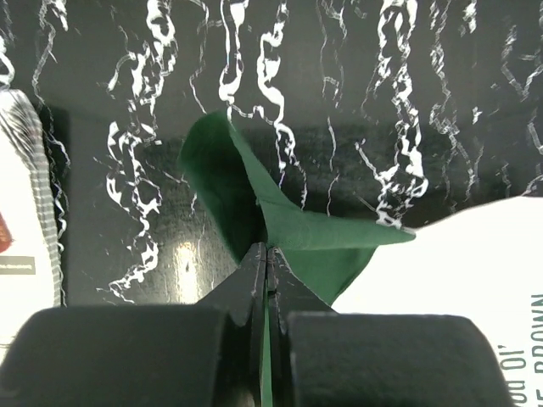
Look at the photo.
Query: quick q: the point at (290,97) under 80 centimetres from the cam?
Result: Yes
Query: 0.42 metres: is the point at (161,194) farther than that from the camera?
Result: No
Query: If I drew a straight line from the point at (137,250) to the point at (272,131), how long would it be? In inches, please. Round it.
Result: Around 7 inches, point to point.
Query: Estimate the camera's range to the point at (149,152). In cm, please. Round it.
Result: 33 centimetres.
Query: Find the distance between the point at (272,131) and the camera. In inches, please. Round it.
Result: It's about 13 inches away.
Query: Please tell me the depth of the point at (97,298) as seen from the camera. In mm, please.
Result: Depth: 332 millimetres.
